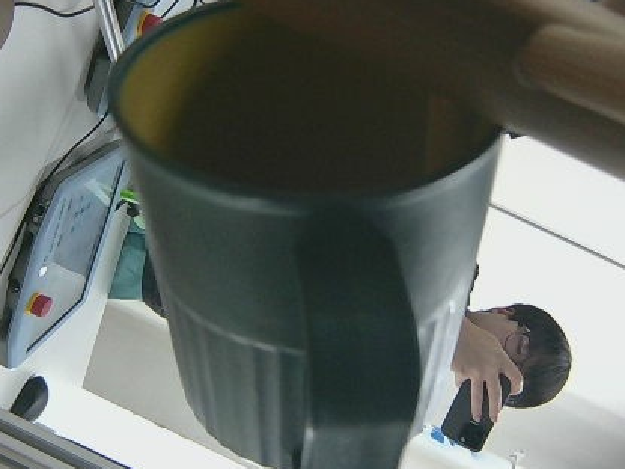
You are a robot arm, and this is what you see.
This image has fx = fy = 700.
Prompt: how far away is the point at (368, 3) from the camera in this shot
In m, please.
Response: 0.111 m

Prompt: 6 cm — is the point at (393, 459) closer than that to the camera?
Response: No

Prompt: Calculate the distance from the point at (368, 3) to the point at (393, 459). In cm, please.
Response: 7.0 cm

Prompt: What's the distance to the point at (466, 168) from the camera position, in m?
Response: 0.114 m

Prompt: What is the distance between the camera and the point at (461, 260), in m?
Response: 0.129 m

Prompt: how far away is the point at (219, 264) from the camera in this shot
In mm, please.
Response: 117 mm

